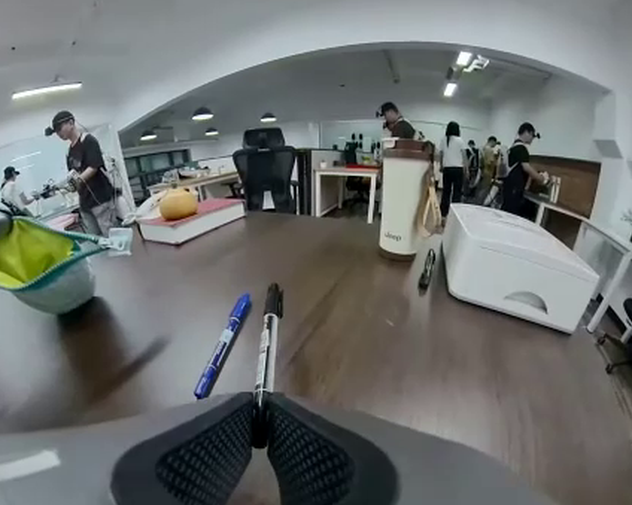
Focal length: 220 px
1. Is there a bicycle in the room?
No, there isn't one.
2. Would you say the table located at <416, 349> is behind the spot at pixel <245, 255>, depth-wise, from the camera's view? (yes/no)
no
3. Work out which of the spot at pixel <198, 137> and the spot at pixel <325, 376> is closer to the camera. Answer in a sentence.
The spot at pixel <325, 376> is closest.
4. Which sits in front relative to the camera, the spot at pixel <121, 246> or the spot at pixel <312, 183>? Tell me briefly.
The spot at pixel <121, 246>, by the look of it.
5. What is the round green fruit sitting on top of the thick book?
The round item there is orange-yellow, not green.
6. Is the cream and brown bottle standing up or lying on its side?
The bottle is standing upright.
